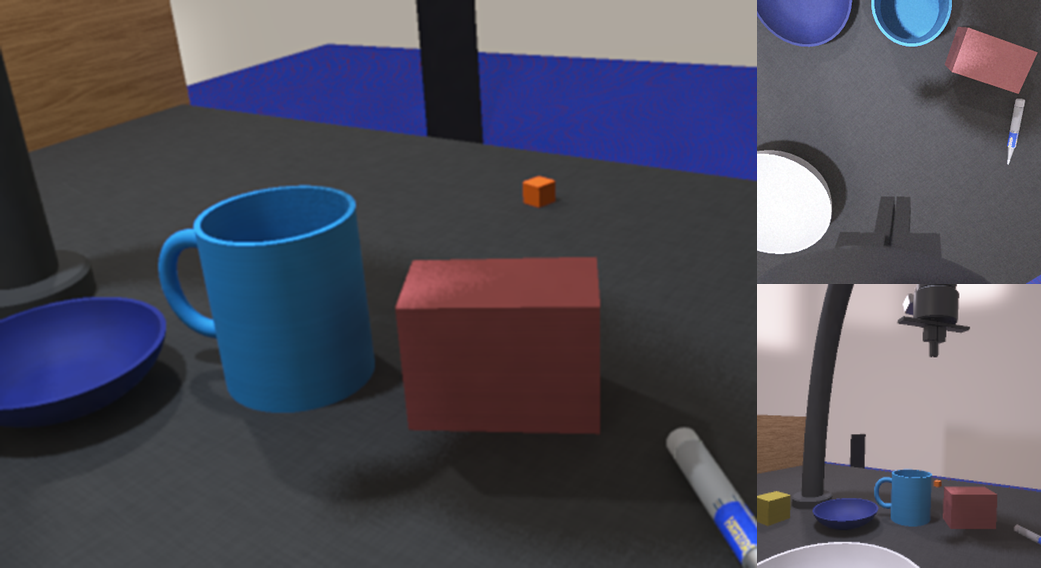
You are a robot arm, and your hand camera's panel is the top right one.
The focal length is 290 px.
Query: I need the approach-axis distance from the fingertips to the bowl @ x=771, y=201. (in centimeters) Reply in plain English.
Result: To be level with the bowl @ x=771, y=201, the gripper must still advance 27.0 cm.
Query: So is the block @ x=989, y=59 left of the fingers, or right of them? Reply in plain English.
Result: Horizontally, the block @ x=989, y=59 is offset from the gripper to the right.
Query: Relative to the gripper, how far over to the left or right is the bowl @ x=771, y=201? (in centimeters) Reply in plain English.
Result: Centering the tool tip on the bowl @ x=771, y=201 calls for a sideways translation of 23.5 cm to the left.
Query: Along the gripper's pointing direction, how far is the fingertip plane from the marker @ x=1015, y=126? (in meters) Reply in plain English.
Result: The gripper's remaining advance to be level with the marker @ x=1015, y=126 is 0.298 m.
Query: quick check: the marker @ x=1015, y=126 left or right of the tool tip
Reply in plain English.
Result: The marker @ x=1015, y=126 is positioned to the gripper's right.
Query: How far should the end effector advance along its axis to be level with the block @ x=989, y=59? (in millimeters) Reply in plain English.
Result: Along where the gripper points, the separation between its tips and the block @ x=989, y=59 is 253 mm.
